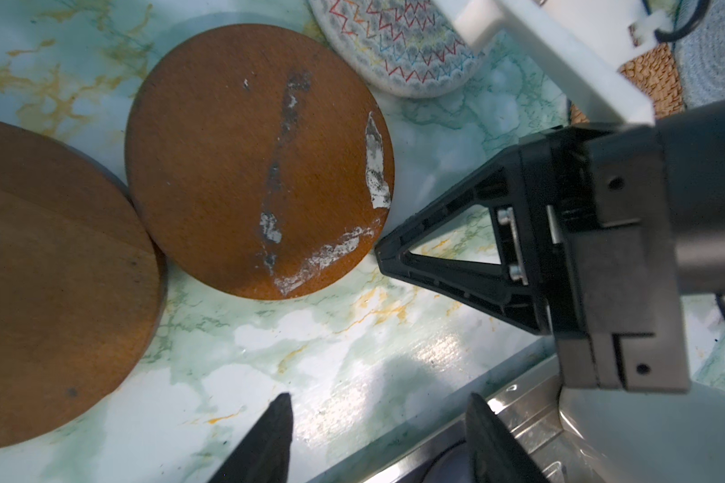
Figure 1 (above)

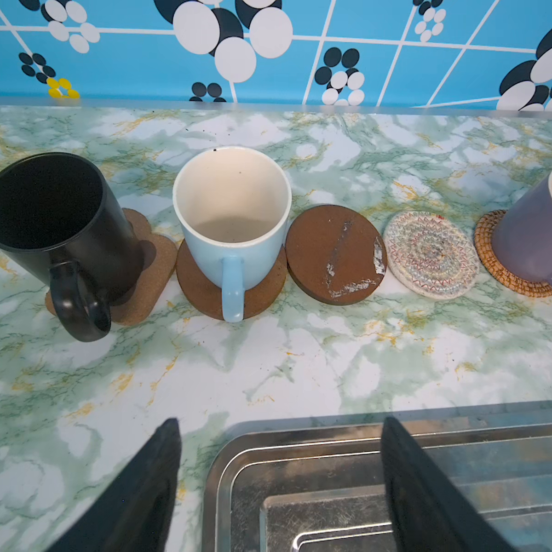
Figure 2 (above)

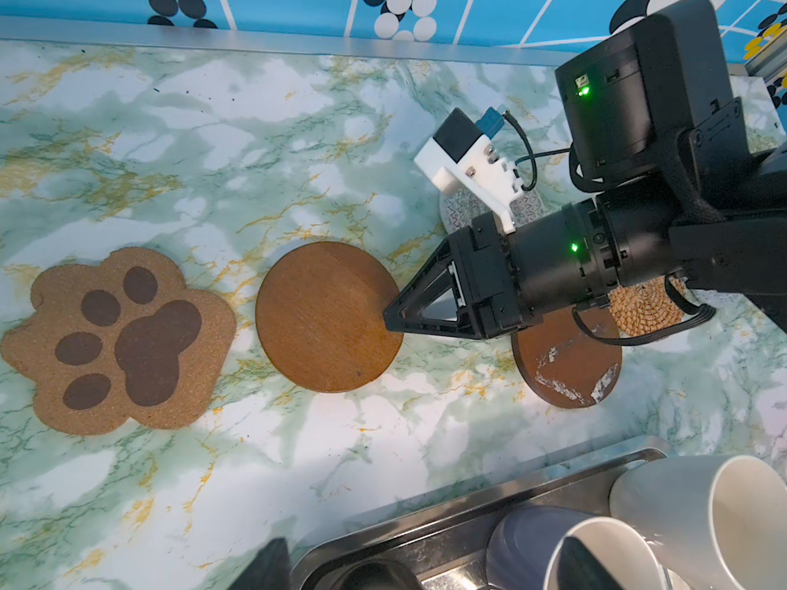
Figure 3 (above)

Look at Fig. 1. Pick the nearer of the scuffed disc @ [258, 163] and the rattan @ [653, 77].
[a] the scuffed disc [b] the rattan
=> [a] the scuffed disc
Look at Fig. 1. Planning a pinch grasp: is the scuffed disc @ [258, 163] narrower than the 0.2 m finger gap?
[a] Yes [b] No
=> [a] Yes
